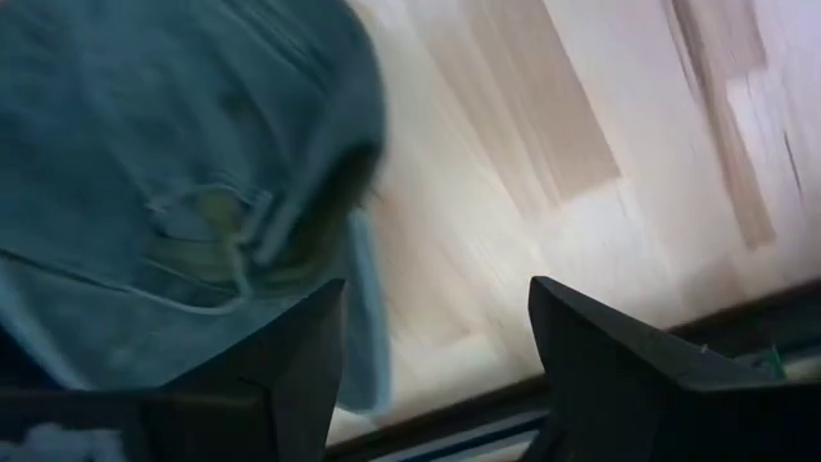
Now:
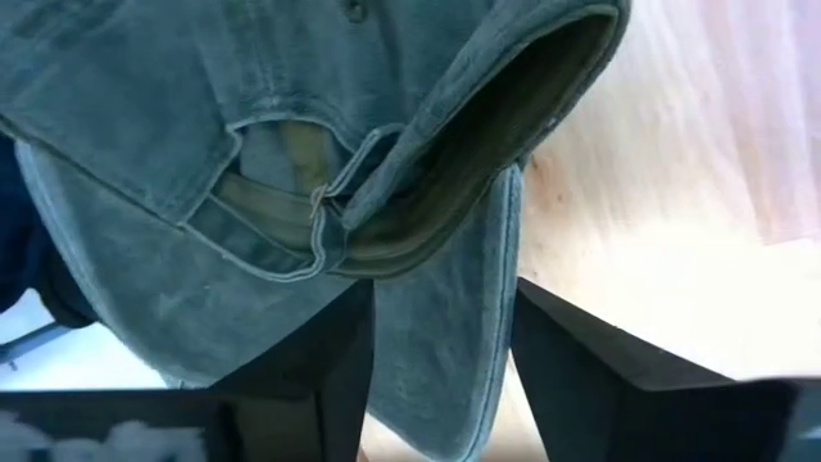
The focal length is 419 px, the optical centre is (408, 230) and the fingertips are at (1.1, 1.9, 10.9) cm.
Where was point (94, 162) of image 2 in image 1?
[37, 253]
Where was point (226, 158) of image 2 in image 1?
[150, 226]
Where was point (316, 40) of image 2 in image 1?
[208, 133]
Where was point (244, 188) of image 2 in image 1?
[171, 246]
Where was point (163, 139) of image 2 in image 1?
[92, 222]
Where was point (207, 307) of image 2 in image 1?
[158, 349]
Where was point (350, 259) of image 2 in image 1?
[271, 285]
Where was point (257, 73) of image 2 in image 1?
[170, 164]
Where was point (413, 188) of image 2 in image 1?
[303, 230]
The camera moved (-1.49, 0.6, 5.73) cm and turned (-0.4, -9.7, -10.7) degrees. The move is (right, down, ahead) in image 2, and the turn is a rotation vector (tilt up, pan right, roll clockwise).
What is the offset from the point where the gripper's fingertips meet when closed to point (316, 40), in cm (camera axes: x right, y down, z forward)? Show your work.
Same point in image 1: (208, 133)
Lens distortion: small
Corrected for the turn = (208, 133) rotated by (0.4, 9.7, 10.7) degrees = (309, 109)
Disparity in y = 109 - 40 = 69 px
Pixels from centre = 109 - 230 = -121 px
Depth = (focal length · move down - pixels from centre · move ahead) / disparity = (419 · 0.6 - (-121) · 5.73) / 69 = (251.4 - (-693.33)) / 69 = 944.73 / 69 = 13.7 cm
Right of the camera = (x - centre x) · depth / focal length = (316 - 408) · 13.7 / 419 = -3.0 cm
Down from the camera = (y - centre y) · depth / focal length = (40 - 230) · 13.7 / 419 = -6.2 cm
From the fingertips = (right, down, depth) - fingertips = (-3.0, -6.2, 13.7) - (1.1, 1.9, 10.9) = (-4.1, -8.1, 2.8) cm
Would closing now pinch that exact spot? no
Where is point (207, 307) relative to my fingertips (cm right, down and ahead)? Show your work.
Same point in image 1: (158, 349)
Lens distortion: small, but there's too little parallax to triangulate reliably
Depth by eye ≈ 15.9 cm
Right of the camera = (x - centre x) · depth / focal length = (207 - 408) · 15.9 / 419 = -7.6 cm
Down from the camera = (y - centre y) · depth / focal length = (307 - 230) · 15.9 / 419 = 2.9 cm
From the fingertips = (right, down, depth) - fingertips = (-7.6, 2.9, 15.9) - (1.1, 1.9, 10.9) = (-8.7, 1.0, 5.0) cm
Would closing now pinch that exact spot? no
